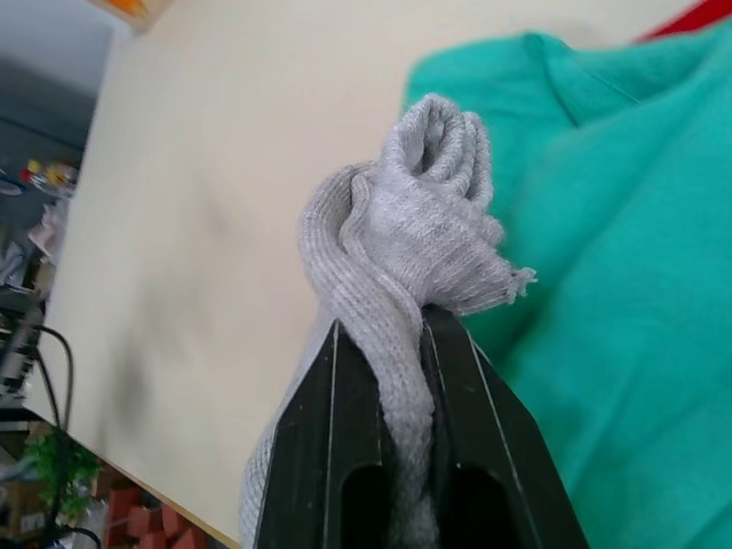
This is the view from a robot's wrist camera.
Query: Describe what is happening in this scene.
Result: A black two-fingered gripper is holding a piece of knitted grey fabric, possibly a sock, above a pale tabletop. A teal cloth lies on the right side of the table. Past the table's left edge there are cables, reddish blocks, some greenery and other clutter.
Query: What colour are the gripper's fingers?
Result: The gripper's fingers are black.
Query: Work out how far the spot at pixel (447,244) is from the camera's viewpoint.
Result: approx. 3.3 inches
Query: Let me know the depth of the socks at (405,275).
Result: approx. 3.3 inches
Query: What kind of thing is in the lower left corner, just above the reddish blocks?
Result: A leafy green plant
